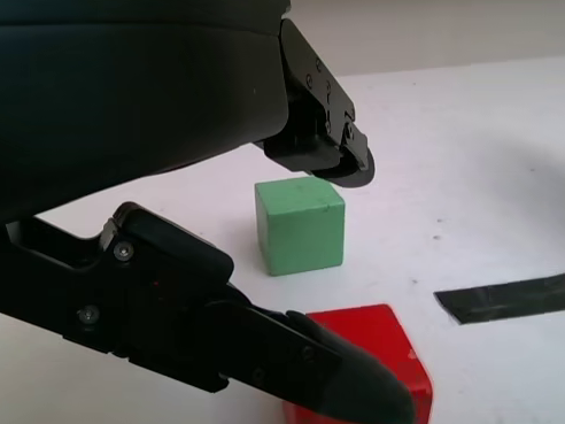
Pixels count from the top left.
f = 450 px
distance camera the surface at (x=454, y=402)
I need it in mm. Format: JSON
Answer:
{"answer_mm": 204}
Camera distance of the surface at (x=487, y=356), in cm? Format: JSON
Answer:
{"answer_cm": 23}
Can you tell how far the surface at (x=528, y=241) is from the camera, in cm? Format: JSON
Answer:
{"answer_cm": 30}
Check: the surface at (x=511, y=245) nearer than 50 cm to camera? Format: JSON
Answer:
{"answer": true}
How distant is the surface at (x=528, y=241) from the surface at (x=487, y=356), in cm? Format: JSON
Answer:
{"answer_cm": 11}
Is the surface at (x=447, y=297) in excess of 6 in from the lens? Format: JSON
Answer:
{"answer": true}
